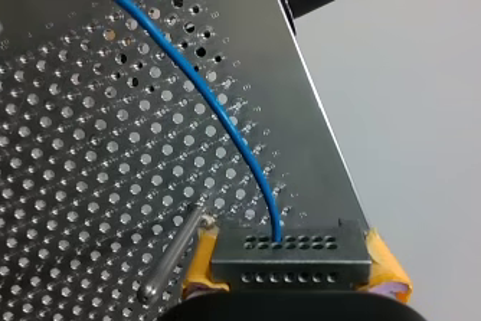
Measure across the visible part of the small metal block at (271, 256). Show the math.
Physical span ≈ 3.9 cm
Opposite edges: (213, 256), (369, 256)
Span in the image = 369 - 213 = 156 px
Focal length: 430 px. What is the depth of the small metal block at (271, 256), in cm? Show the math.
Depth = focal length × physical span / span in the image = 430 × 3.9 / 156 = 10.8 cm
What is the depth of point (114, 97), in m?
0.355
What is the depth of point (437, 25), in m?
0.369
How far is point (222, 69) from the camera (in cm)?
35.1
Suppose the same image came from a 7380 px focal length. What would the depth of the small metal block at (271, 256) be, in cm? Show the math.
Depth = focal length × physical span / span in the image = 7380 × 3.9 / 156 = 184.5 cm
